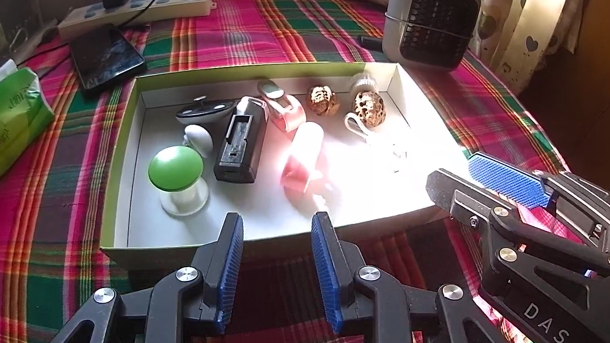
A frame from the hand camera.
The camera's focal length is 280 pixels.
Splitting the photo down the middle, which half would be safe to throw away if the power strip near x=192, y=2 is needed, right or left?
right
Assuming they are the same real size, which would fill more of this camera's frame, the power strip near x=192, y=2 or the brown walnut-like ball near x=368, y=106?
the brown walnut-like ball
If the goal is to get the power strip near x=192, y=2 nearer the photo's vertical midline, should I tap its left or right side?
left
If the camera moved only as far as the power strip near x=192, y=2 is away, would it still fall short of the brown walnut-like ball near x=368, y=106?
no
